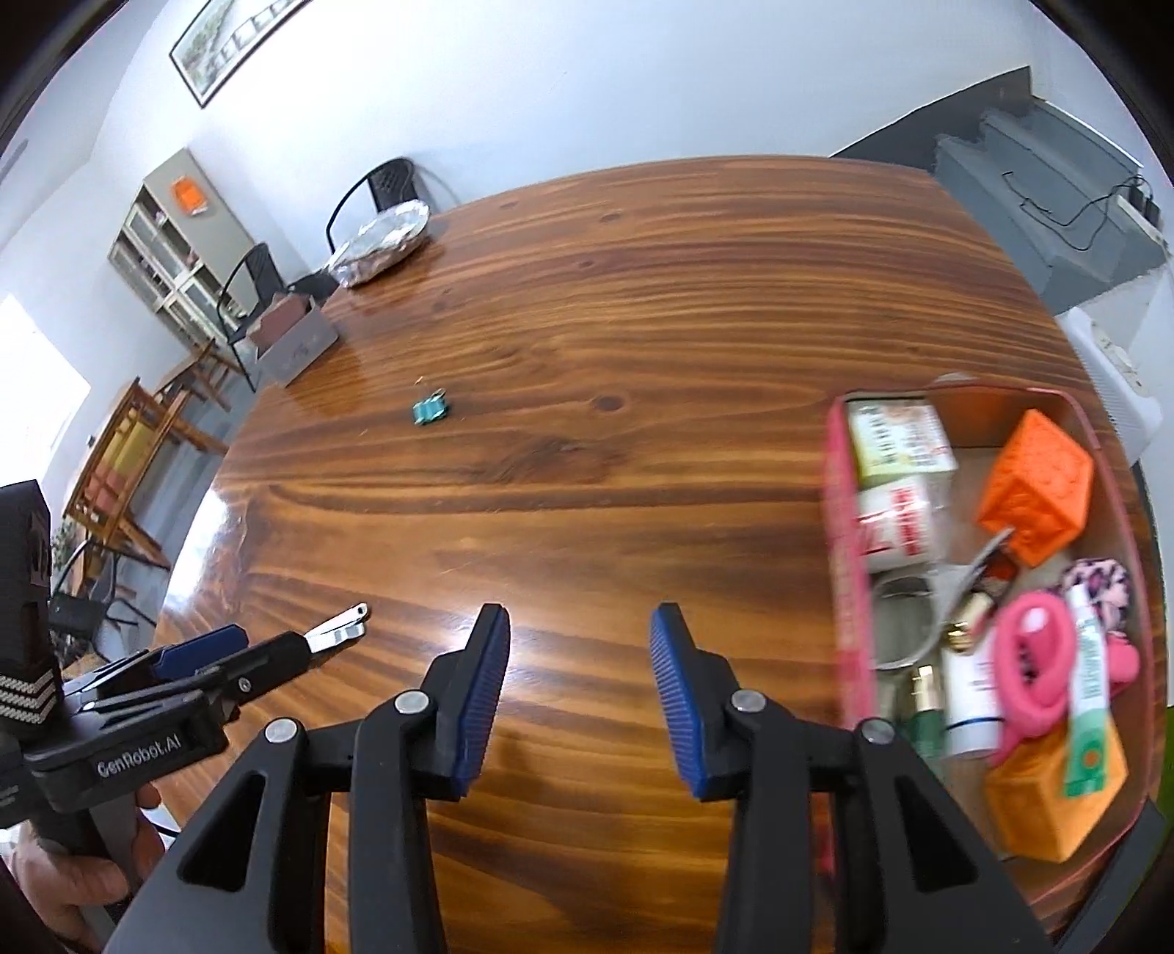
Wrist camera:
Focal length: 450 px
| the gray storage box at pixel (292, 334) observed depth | 46.6 cm |
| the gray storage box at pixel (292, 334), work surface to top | 9.0 cm |
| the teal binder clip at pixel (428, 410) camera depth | 34.5 cm |
